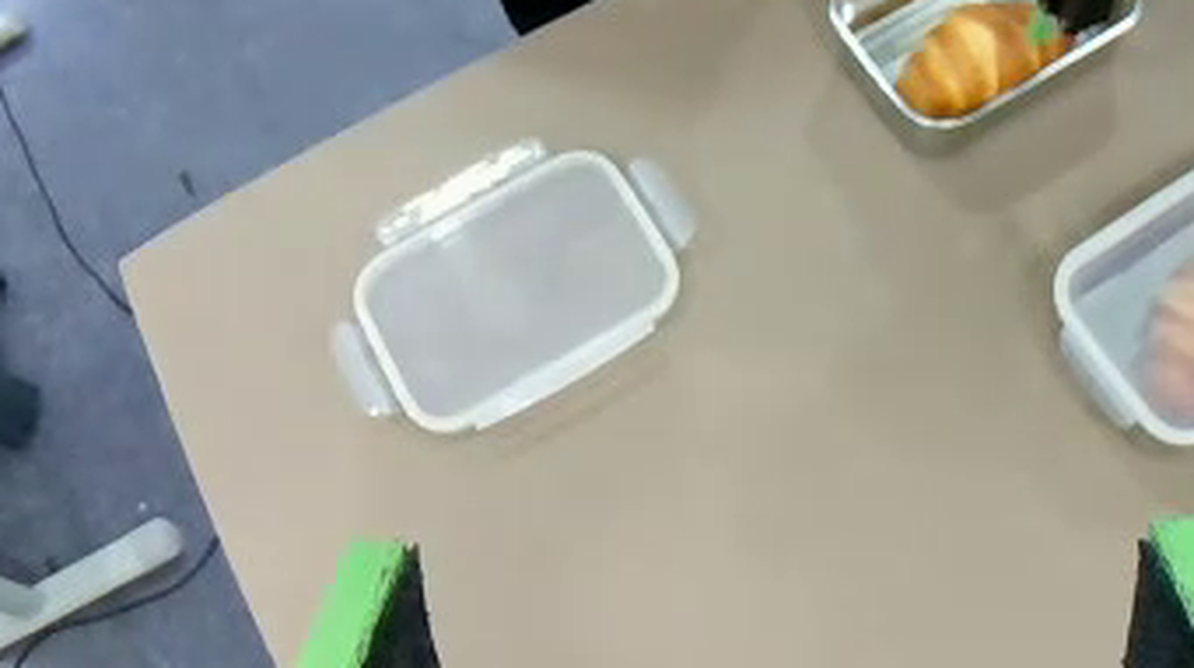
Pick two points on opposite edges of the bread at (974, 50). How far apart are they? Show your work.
True span ≈ 6.0 cm
Endpoints: (950, 15), (1003, 93)
Span in pixels = √((1003 − 950)² + (93 − 15)²) = 94 px
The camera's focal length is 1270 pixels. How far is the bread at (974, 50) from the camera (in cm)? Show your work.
Depth = focal length × true span ÷ span in pixels = 1270 × 6.0 ÷ 94 = 81.1 cm
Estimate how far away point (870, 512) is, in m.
0.710
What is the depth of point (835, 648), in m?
0.676
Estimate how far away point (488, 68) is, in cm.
84.3
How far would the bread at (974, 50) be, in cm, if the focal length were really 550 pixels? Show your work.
Depth = focal length × true span ÷ span in pixels = 550 × 6.0 ÷ 94 = 35.1 cm
